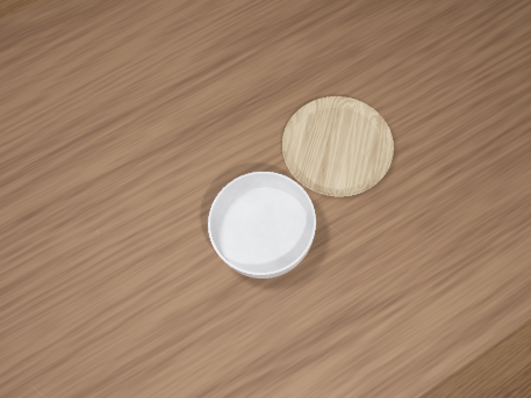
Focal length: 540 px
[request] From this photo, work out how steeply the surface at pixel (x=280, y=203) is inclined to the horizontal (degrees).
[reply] Approximately 0 degrees
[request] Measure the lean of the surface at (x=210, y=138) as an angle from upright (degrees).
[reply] Approximately 90 degrees
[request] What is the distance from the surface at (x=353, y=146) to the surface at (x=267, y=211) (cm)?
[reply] Approximately 15 cm
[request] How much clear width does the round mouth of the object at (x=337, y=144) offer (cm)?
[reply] Approximately 14 cm
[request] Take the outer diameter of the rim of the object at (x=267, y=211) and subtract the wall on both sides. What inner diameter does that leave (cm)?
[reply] Approximately 12 cm
